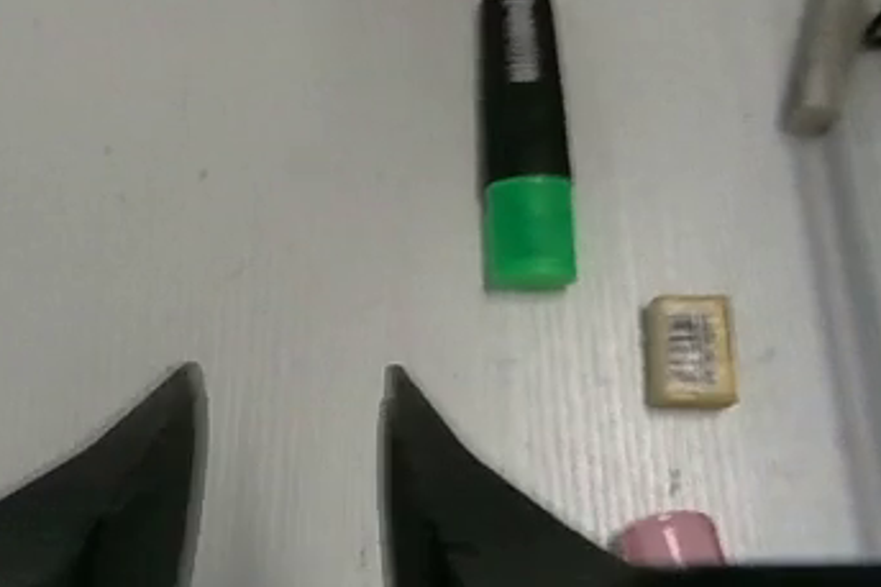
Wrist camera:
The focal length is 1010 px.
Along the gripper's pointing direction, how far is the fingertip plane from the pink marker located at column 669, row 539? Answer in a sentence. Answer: The forward distance from the fingertips along the tool axis to the pink marker located at column 669, row 539 is 38 millimeters.
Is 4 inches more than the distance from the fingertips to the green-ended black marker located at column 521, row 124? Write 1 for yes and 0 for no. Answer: 0
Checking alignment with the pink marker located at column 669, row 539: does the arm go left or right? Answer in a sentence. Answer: Aligning the TCP with the pink marker located at column 669, row 539 requires a shift to the right.
